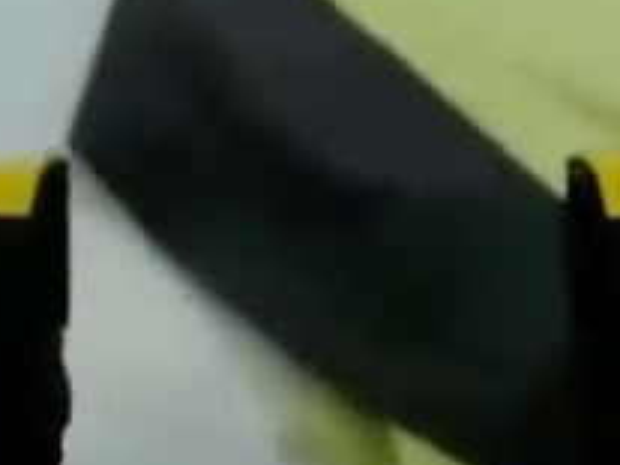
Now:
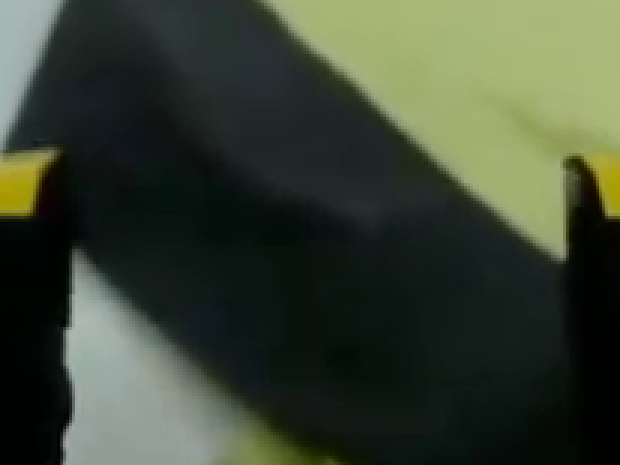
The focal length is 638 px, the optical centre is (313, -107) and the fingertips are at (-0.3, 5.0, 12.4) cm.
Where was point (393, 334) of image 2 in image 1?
[450, 303]
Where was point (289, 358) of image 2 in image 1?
[349, 330]
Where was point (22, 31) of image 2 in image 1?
[76, 22]
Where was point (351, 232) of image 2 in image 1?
[406, 206]
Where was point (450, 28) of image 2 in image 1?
[495, 2]
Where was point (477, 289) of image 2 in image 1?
[528, 259]
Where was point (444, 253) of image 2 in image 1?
[497, 225]
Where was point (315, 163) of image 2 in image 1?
[370, 139]
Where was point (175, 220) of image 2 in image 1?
[236, 198]
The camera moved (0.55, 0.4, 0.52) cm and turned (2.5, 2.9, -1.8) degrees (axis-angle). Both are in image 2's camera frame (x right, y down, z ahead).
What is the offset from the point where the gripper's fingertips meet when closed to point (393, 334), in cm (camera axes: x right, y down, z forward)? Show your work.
In image 1: (450, 303)
Lens distortion: too large to triangulate
Depth ≈ 14.3 cm
Right of the camera ≈ 2.2 cm
Down from the camera ≈ 12.0 cm
From the fingertips = (right, down, depth) − fingertips = (2.2, 12.0, 14.3) − (-0.3, 5.0, 12.4) = (2.5, 7.0, 1.9) cm
Between the fingers? no
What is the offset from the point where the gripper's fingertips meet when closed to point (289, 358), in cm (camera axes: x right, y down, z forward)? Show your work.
In image 1: (349, 330)
Lens distortion: too large to triangulate
Depth ≈ 13.3 cm
Right of the camera ≈ -0.6 cm
Down from the camera ≈ 12.0 cm
From the fingertips = (right, down, depth) − fingertips = (-0.6, 12.0, 13.3) − (-0.3, 5.0, 12.4) = (-0.3, 7.0, 0.9) cm
Between the fingers? no
